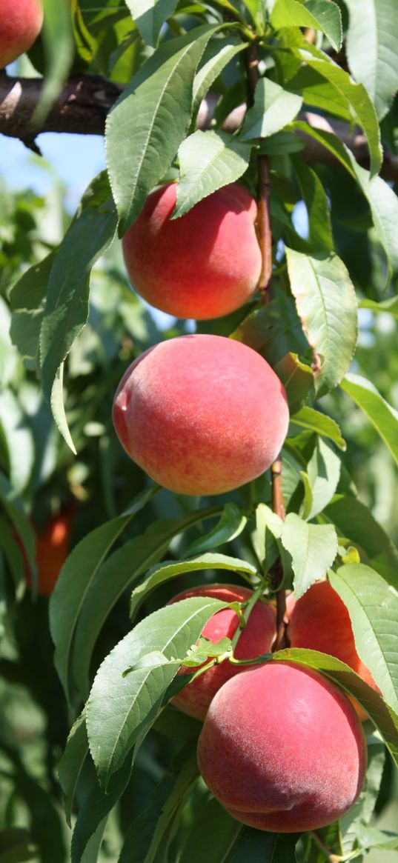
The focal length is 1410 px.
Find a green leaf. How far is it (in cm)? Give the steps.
Location: (73, 289)
Edges: (68, 444), (99, 175)
Apparent size = √((99 − 68)² + (444 − 175)²) = 271 px
Physical size ≈ 11.8 cm
Distance from the camera = focal length × physical size ÷ apparent size = 1410 × 11.8 ÷ 271 = 61.4 cm
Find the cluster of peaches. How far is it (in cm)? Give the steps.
Location: (211, 452)
Edges: (170, 188), (294, 830)
Apparent size = √((294 − 170)² + (830 − 188)²) = 654 px
Physical size ≈ 27.2 cm
Distance from the camera = focal length × physical size ÷ apparent size = 1410 × 27.2 ÷ 654 = 58.6 cm
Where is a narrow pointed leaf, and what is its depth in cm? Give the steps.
Location: (79, 584)
Edges: (66, 693), (143, 492)
Apparent size = √((143 − 66)² + (693 − 492)²) = 215 px
Physical size ≈ 10.4 cm
Distance from the camera = focal length × physical size ÷ apparent size = 1410 × 10.4 ÷ 215 = 68.2 cm
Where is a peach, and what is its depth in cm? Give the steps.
Location: (201, 414)
Edges: (113, 404), (286, 424)
Apparent size = √((286 − 113)² + (424 − 404)²) = 174 px
Physical size ≈ 7.2 cm
Distance from the camera = focal length × physical size ÷ apparent size = 1410 × 7.2 ÷ 174 = 58.3 cm
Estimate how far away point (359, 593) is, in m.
0.594
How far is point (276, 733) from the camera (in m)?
0.554
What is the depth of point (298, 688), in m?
0.562
